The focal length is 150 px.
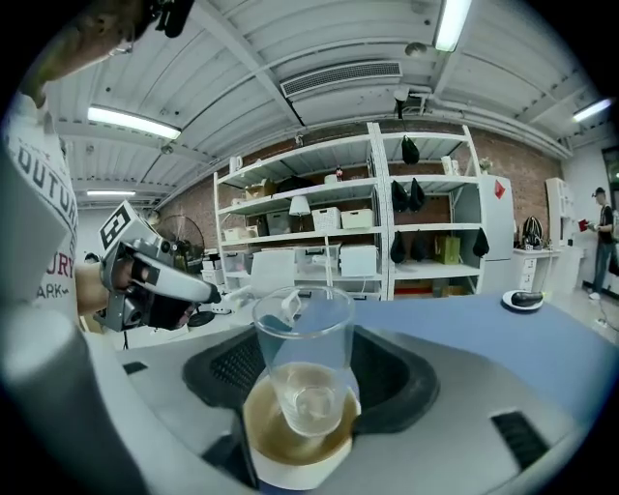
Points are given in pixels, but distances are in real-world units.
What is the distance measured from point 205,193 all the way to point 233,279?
81.26 inches

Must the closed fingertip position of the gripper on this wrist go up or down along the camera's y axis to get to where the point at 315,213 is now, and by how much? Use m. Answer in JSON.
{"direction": "up", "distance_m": 0.443}

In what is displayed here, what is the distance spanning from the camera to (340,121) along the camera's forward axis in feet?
4.849

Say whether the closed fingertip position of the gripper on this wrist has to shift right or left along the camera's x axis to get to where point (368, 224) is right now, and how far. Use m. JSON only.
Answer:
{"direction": "right", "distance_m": 0.485}

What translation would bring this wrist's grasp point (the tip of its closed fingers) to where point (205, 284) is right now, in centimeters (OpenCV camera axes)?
(-10.7, -1.8, 3.1)

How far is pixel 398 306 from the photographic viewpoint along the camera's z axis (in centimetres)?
36.6

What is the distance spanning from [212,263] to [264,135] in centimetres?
228.5

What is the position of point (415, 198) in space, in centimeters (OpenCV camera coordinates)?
(83.8, -42.8, 96.8)

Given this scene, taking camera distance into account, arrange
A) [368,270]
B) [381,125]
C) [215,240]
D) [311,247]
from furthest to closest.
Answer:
[215,240]
[381,125]
[311,247]
[368,270]

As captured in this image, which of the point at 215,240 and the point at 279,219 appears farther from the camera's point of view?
the point at 215,240

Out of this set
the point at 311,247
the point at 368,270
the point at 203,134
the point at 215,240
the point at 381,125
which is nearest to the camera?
the point at 368,270

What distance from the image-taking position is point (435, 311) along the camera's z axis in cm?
30.2

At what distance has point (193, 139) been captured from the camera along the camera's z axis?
1686 millimetres

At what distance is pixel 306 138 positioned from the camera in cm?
179.6

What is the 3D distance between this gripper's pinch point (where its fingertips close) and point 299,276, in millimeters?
1390

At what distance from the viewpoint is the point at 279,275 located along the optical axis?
1.238 metres

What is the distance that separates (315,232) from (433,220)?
1487mm

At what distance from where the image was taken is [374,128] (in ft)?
3.277

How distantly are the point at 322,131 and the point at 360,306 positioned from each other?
7.478 ft

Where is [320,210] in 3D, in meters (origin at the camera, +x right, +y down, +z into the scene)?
(0.107, -0.414, 1.387)

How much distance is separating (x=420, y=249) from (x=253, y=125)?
108.17 inches

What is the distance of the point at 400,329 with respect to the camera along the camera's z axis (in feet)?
0.910

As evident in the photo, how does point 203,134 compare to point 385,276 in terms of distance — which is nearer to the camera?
point 385,276

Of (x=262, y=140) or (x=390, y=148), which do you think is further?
(x=262, y=140)

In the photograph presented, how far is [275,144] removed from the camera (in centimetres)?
193.9

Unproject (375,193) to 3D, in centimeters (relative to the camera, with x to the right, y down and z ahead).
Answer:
(79.7, -70.9, 159.8)

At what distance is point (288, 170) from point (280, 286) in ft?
4.539
